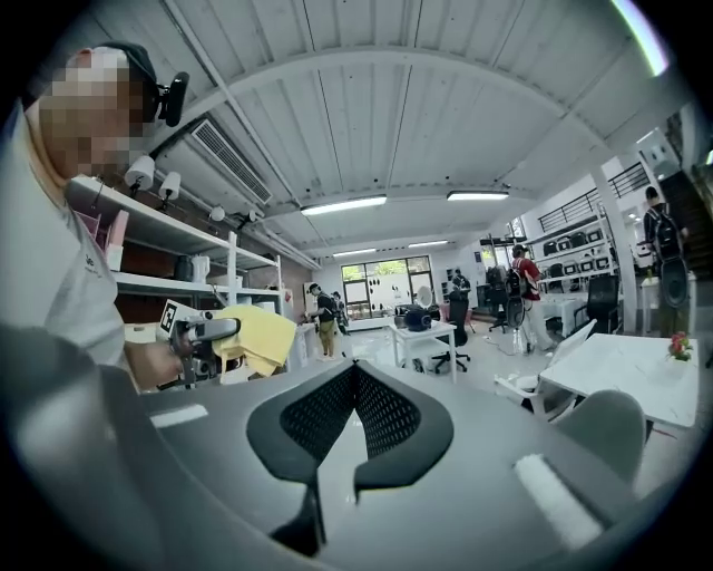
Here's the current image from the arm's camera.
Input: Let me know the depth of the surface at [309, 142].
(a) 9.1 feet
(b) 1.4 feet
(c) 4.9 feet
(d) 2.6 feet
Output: (c) 4.9 feet
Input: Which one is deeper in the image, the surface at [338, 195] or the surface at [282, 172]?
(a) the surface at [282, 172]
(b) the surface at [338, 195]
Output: (b) the surface at [338, 195]
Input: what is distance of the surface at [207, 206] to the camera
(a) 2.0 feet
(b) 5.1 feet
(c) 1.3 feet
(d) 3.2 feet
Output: (b) 5.1 feet
